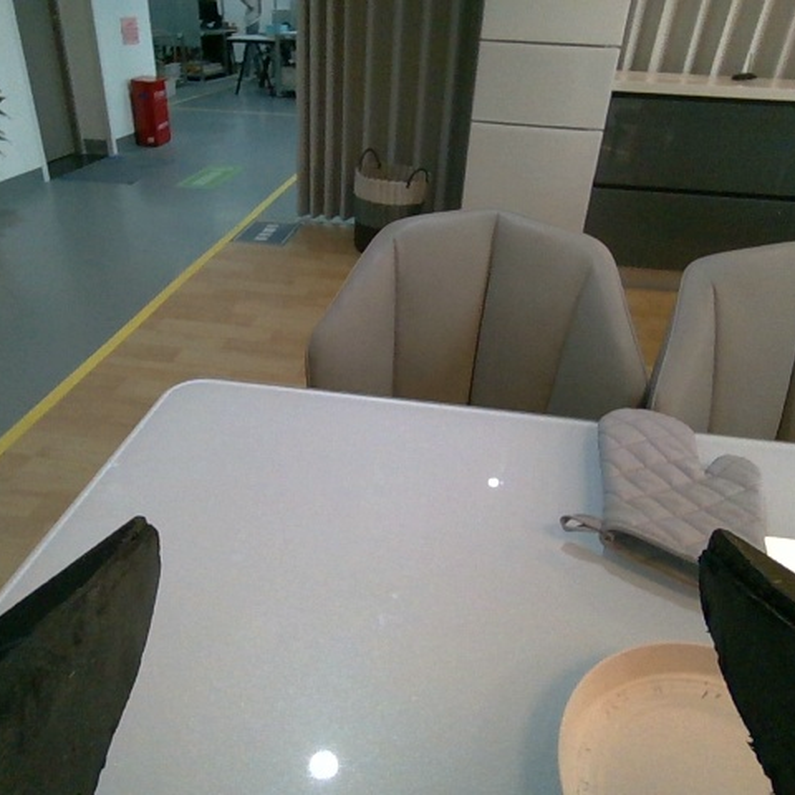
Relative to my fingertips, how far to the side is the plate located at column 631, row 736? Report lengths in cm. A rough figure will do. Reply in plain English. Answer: Probably 17 cm to the right.
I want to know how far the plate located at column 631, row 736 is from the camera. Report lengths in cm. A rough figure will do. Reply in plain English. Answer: I'd say 43 cm.
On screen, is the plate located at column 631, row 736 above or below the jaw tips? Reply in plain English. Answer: The plate located at column 631, row 736 appears below the jaw tips in the photo.
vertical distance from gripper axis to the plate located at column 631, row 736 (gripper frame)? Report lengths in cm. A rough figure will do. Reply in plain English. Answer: Target offset 33 cm down.
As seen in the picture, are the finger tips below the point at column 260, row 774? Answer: No.
